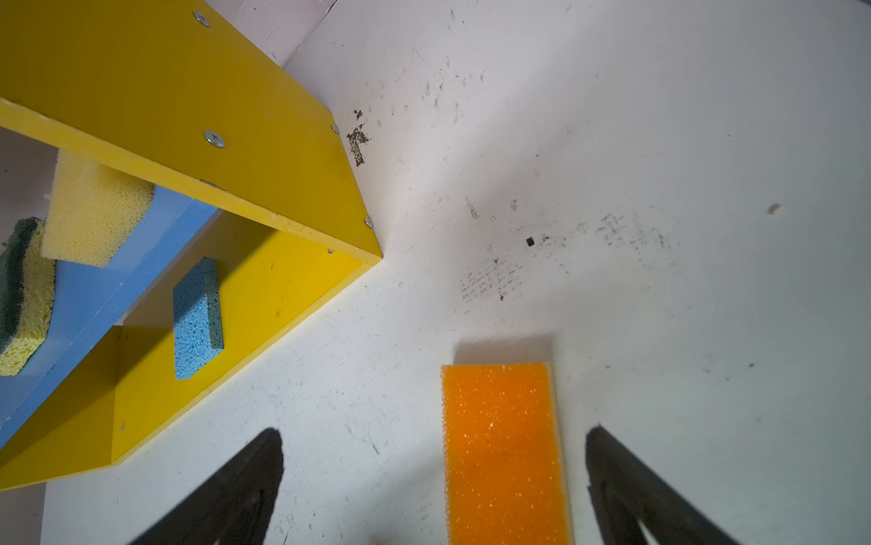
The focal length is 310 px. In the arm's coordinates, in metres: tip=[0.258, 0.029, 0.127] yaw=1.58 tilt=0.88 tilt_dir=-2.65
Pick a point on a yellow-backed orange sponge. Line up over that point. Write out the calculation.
Yellow-backed orange sponge: pixel (501, 448)
Spot straight below the gripper: (518, 408)
Gap right in the picture ≈ -0.011 m
Gap up in the picture ≈ -0.021 m
Picture right, in the arm's axes = (cos(yaw), sin(yaw)) = (cos(1.58), sin(1.58)) = (-0.009, 1.000)
Picture up, in the arm's axes = (-sin(yaw), cos(yaw)) = (-1.000, -0.009)
Move = gap right * picture right + gap up * picture up = -0.011 * (-0.009, 1.000) + (-0.021) * (-1.000, -0.009) = (0.021, -0.011) m
New position = tip + move = (0.258, 0.029) + (0.021, -0.011) = (0.279, 0.018) m
Length of the move = sqrt(0.021^2 + (-0.011)^2) = 0.024 m
Lined up before moving (within 0.02 m)? 0.024 >= 0.02, so no
